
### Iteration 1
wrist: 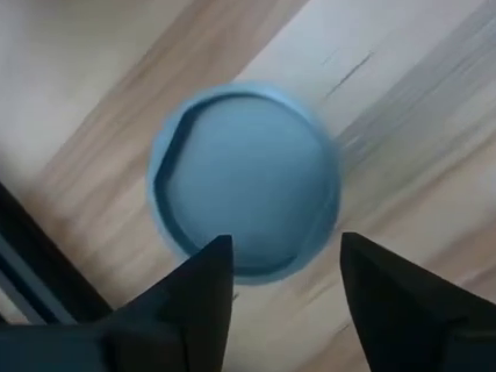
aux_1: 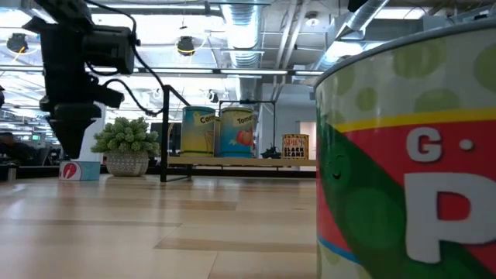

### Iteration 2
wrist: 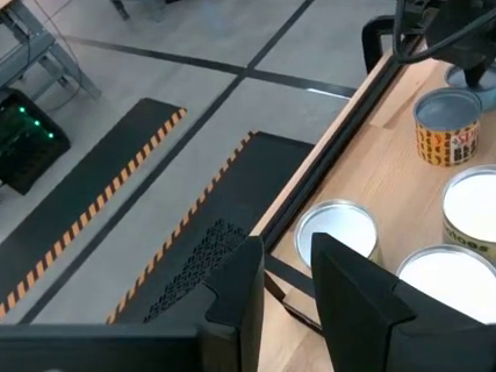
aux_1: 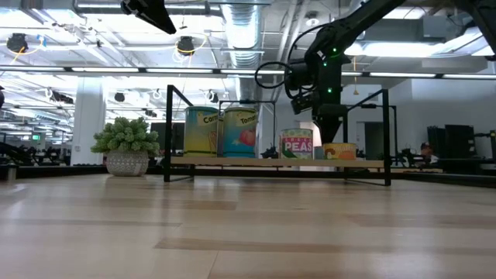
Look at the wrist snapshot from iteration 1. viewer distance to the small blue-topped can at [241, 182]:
5.1 inches.
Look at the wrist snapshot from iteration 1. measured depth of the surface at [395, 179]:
5.5 inches.
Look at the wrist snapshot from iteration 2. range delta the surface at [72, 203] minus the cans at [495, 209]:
74.3 inches.
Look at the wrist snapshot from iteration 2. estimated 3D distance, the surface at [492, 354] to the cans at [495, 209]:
11.1 inches.
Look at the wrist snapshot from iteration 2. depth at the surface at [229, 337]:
1.9 inches.
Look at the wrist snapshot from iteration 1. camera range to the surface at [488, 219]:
5.3 inches.
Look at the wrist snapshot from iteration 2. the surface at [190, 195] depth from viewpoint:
72.2 inches.
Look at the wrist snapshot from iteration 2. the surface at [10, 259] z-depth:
81.6 inches.
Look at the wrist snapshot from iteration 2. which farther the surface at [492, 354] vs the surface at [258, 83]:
The surface at [258, 83].
